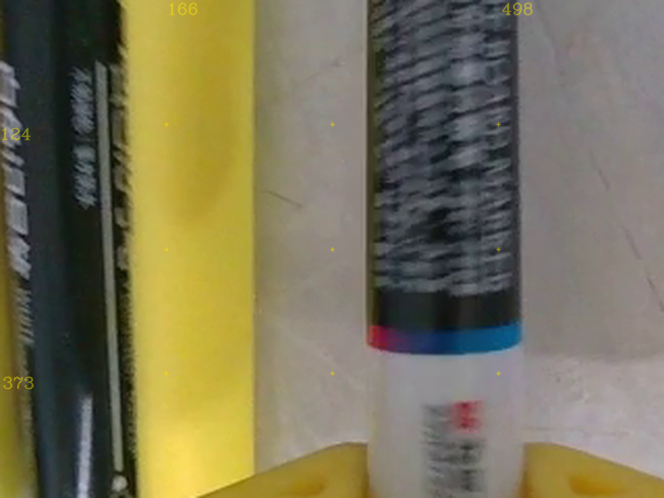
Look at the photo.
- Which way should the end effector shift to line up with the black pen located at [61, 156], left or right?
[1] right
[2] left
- [2]
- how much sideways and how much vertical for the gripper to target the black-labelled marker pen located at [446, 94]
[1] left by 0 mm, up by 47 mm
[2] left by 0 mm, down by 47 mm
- [1]
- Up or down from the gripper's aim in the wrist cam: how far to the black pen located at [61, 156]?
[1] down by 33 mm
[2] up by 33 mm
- [2]
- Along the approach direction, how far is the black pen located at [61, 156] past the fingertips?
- 18 mm
